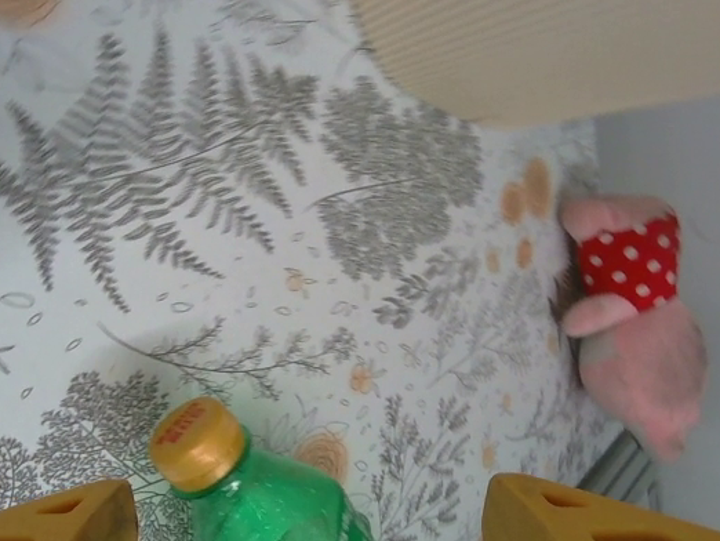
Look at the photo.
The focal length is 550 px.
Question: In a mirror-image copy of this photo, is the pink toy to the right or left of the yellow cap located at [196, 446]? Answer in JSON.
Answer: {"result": "left"}

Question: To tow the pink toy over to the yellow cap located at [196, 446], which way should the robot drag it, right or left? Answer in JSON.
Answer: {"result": "left"}

